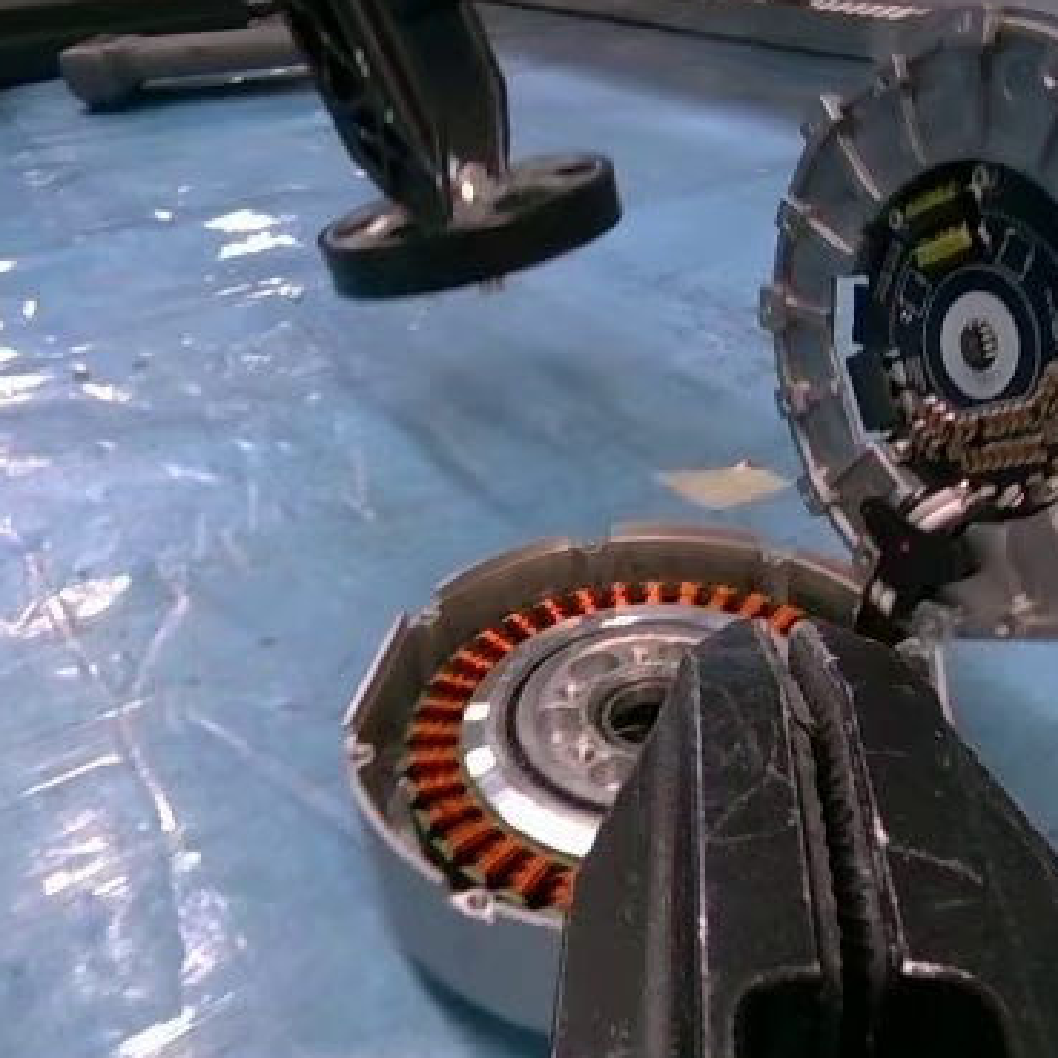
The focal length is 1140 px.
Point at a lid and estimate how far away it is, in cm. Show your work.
Pixel: (1013, 293)
Opposite edges: (1010, 10), (1010, 635)
Apparent size = 635 − 10 = 625 px
Real size ≈ 8.7 cm
Depth = focal length × real size ÷ apparent size = 1140 × 8.7 ÷ 625 = 15.9 cm
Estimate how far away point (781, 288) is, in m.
0.20
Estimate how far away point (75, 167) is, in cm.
59.5
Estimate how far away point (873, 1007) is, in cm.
6.1
